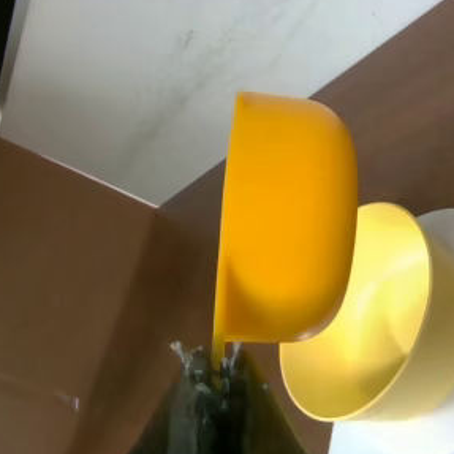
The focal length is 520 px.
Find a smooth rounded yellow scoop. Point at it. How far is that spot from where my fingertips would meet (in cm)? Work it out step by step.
Where the fingertips would meet: pixel (225, 374), depth ≈ 9.5 cm
Smooth rounded yellow scoop: pixel (288, 217), depth ≈ 9.4 cm
Ahead = object depth - fingertip depth = 9.4 - 9.5 = -0.1 cm
Right of the fingertips ≈ 1.2 cm
Down from the fingertips ≈ -2.9 cm
Total distance = √(ahead² + right² + down²) = √((-0.1)² + 1.2² + (-2.9)²) = 3.1 cm
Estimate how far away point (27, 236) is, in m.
0.983
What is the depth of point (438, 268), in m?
0.236
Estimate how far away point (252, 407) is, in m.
0.069
